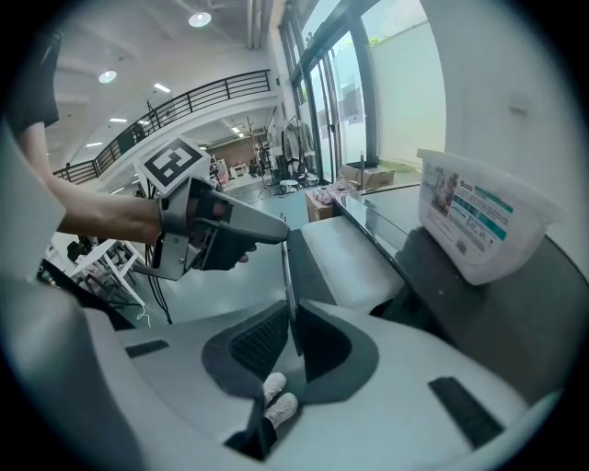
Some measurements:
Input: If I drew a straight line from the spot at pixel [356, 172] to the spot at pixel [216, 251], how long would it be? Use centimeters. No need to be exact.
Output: 127 centimeters
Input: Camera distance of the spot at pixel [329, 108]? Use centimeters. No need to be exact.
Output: 167 centimeters
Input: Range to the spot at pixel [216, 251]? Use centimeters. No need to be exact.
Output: 18 centimeters
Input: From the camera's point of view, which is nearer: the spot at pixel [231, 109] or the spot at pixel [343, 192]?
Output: the spot at pixel [343, 192]
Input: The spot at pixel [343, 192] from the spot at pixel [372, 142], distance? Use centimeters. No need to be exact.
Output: 79 centimeters
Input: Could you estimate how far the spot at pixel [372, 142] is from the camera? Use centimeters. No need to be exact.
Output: 125 centimeters
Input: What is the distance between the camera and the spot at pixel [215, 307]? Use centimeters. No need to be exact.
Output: 103 centimeters
